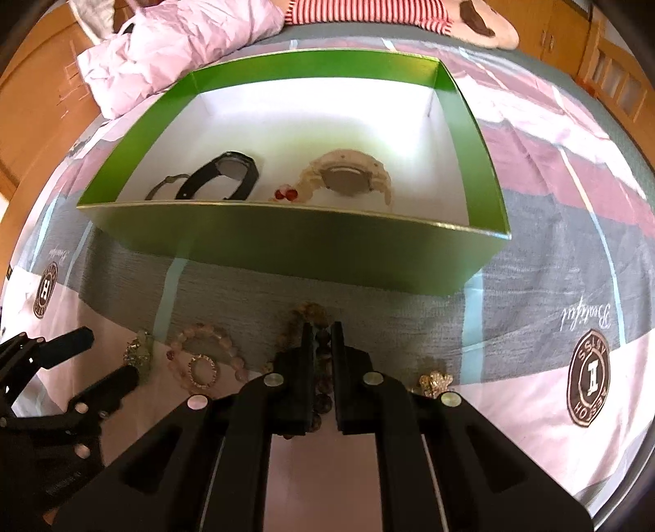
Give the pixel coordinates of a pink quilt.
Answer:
[172, 44]

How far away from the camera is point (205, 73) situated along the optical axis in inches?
7.82

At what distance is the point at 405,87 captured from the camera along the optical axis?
194 mm

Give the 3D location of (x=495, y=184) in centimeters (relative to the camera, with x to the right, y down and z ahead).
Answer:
(7.6, -3.6, 8.9)

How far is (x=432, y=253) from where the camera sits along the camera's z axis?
0.10 m

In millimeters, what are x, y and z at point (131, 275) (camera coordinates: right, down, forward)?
(-165, 7, 171)

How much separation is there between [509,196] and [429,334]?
14.8cm

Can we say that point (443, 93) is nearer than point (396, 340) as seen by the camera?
No

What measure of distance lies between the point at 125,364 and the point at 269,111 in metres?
0.28

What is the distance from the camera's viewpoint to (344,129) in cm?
21.8

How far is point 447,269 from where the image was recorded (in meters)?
0.11

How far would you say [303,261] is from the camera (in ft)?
0.43

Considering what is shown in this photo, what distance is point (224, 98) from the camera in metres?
0.23

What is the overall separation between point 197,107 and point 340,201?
0.742 ft

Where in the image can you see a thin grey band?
(166,187)

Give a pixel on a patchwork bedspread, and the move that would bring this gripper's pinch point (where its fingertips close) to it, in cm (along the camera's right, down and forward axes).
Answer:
(532, 287), offset (15.0, -2.2, 0.7)

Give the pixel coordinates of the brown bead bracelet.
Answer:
[310,315]

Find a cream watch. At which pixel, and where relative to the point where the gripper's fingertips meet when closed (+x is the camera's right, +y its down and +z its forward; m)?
(348,178), offset (0.015, -0.093, 0.025)

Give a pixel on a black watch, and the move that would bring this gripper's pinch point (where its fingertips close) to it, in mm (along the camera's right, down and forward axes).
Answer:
(226, 171), offset (-82, -116, 58)

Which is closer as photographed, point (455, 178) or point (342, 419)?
point (342, 419)

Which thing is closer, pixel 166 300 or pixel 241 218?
pixel 241 218

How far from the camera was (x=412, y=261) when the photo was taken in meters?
0.11

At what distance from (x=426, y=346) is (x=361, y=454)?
2.84 inches
